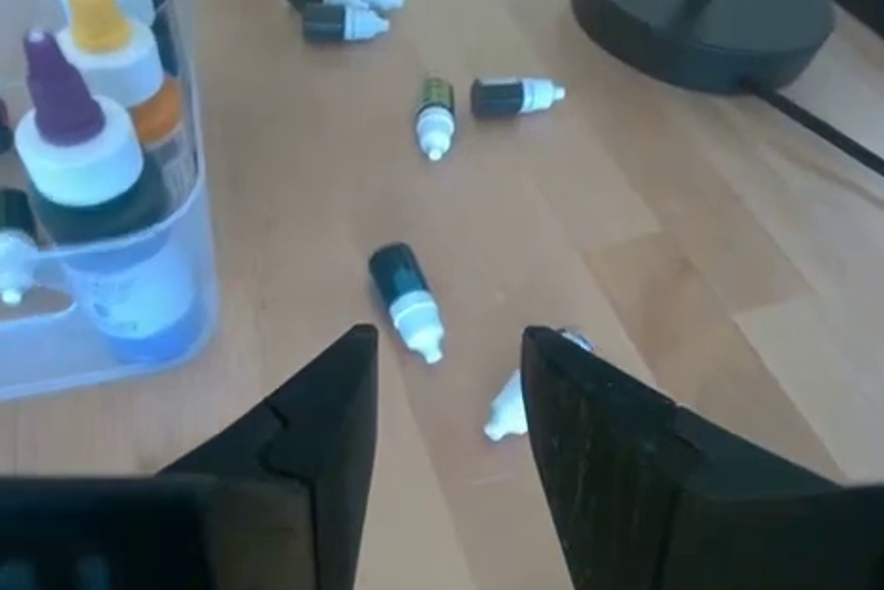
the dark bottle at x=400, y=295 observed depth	0.229 m
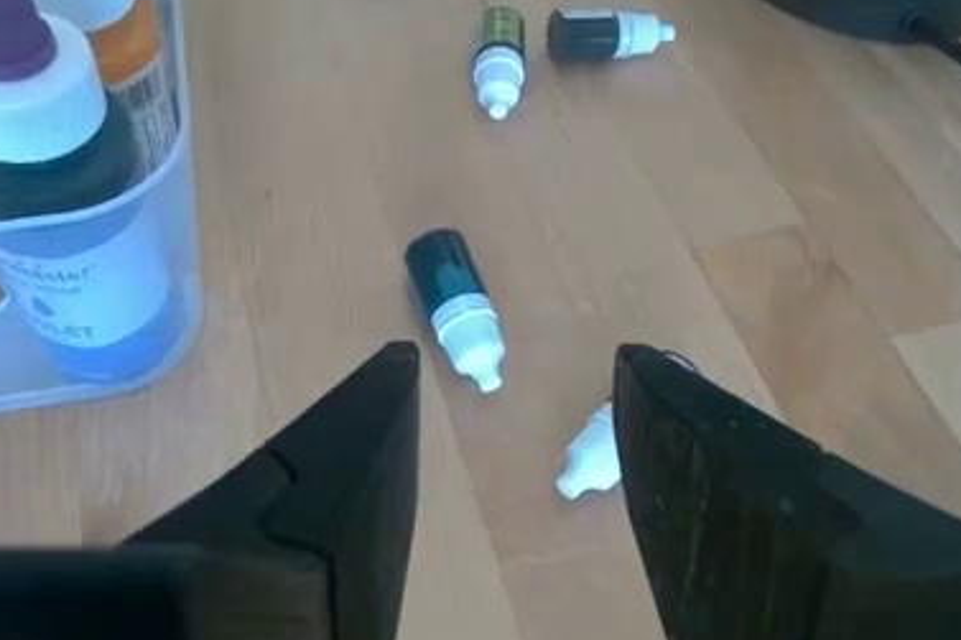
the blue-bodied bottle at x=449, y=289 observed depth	0.230 m
